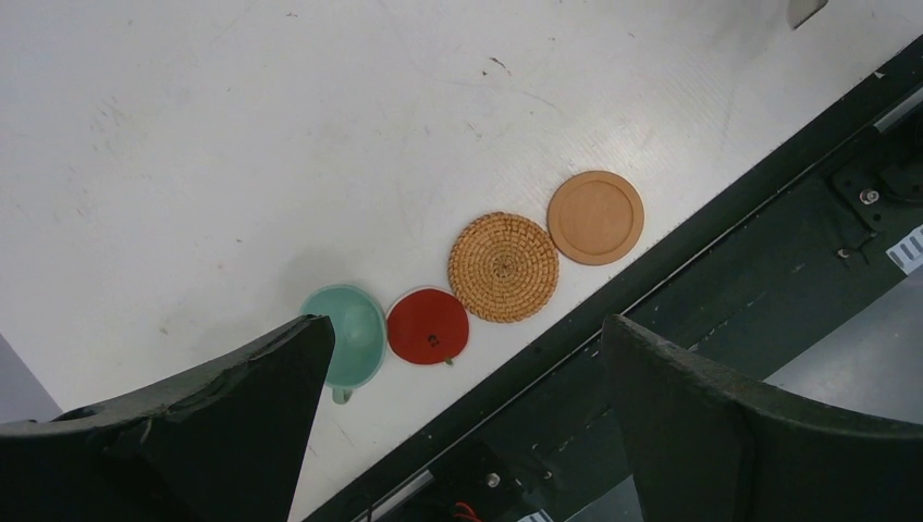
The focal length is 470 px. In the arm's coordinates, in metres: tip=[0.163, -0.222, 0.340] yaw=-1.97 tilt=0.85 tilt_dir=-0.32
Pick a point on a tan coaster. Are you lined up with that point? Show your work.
Tan coaster: pixel (504, 256)
Spot straight below the gripper: (498, 275)
Offset right in the image ≈ 0.005 m
Offset up in the image ≈ 0.018 m
Image right, in the arm's axes = (cos(yaw), sin(yaw)) = (cos(-1.97), sin(-1.97)) = (-0.389, -0.921)
Image up, in the arm's axes = (-sin(yaw), cos(yaw)) = (0.921, -0.389)
Move = offset right * image right + offset up * image up = 0.005 * (-0.389, -0.921) + 0.018 * (0.921, -0.389) = (0.015, -0.012) m
Target = tip + move = (0.163, -0.222) + (0.015, -0.012) = (0.178, -0.234) m
Length of the move = sqrt(0.015^2 + (-0.012)^2) = 0.019 m
Lined up (within 0.02 m)? 0.019 < 0.02, so yes
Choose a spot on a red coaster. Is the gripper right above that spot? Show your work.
Red coaster: pixel (428, 315)
Spot straight below the gripper: (498, 275)
Offset right in the image ≈ -0.071 m
Offset up in the image ≈ -0.042 m
Image right, in the arm's axes = (cos(yaw), sin(yaw)) = (cos(-1.97), sin(-1.97)) = (-0.389, -0.921)
Image up, in the arm's axes = (-sin(yaw), cos(yaw)) = (0.921, -0.389)
Move = offset right * image right + offset up * image up = -0.071 * (-0.389, -0.921) + (-0.042) * (0.921, -0.389) = (-0.011, 0.082) m
Target = tip + move = (0.163, -0.222) + (-0.011, 0.082) = (0.152, -0.140) m
Length of the move = sqrt((-0.011)^2 + 0.082^2) = 0.083 m
Lined up (within 0.02 m)? 0.083 >= 0.02, so no
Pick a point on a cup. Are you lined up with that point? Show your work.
Cup: pixel (337, 301)
Spot straight below the gripper: (498, 275)
Offset right in the image ≈ -0.154 m
Offset up in the image ≈ -0.026 m
Image right, in the arm's axes = (cos(yaw), sin(yaw)) = (cos(-1.97), sin(-1.97)) = (-0.389, -0.921)
Image up, in the arm's axes = (-sin(yaw), cos(yaw)) = (0.921, -0.389)
Move = offset right * image right + offset up * image up = -0.154 * (-0.389, -0.921) + (-0.026) * (0.921, -0.389) = (0.036, 0.152) m
Target = tip + move = (0.163, -0.222) + (0.036, 0.152) = (0.199, -0.070) m
Length of the move = sqrt(0.036^2 + 0.152^2) = 0.156 m
Lined up (within 0.02 m)? 0.156 >= 0.02, so no
